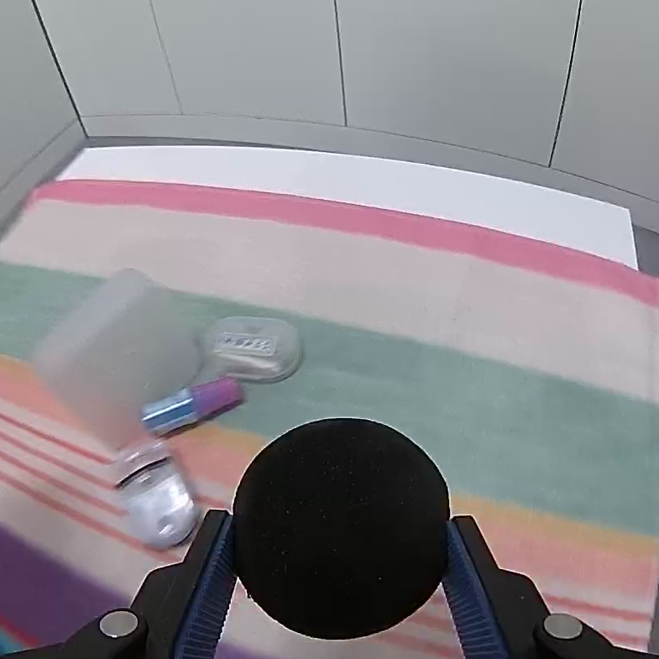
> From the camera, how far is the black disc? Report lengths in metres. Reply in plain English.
It's roughly 0.114 metres from the lens.
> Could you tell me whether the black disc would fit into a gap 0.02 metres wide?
no
